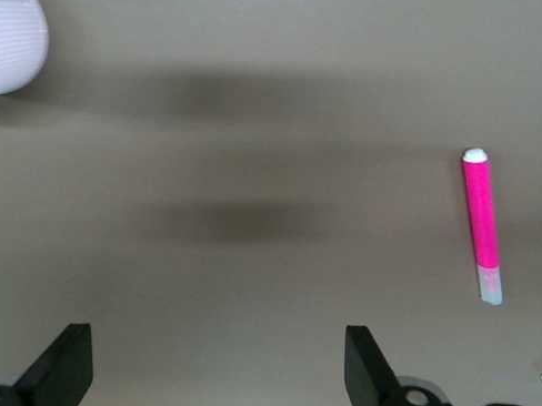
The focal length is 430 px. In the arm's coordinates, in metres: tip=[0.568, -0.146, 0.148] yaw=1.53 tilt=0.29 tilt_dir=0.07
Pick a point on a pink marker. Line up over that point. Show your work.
Pink marker: at (477, 166)
Where the gripper would land: (224, 182)
Offset right in the image ≈ 0.177 m
Offset up in the image ≈ 0.009 m
Image right, in the arm's axes = (cos(yaw), sin(yaw)) = (cos(1.53), sin(1.53)) = (0.041, 0.999)
Image up, in the arm's axes = (-sin(yaw), cos(yaw)) = (-0.999, 0.041)
Move = offset right × image right + offset up × image up = 0.177 × (0.041, 0.999) + 0.009 × (-0.999, 0.041) = (-0.002, 0.177) m
Goal = tip + move = (0.568, -0.146) + (-0.002, 0.177) = (0.566, 0.031) m
Length of the move = √((-0.002)² + 0.177²) = 0.177 m
Already lined up (within 0.02 m)? 0.177 ≥ 0.02, so no
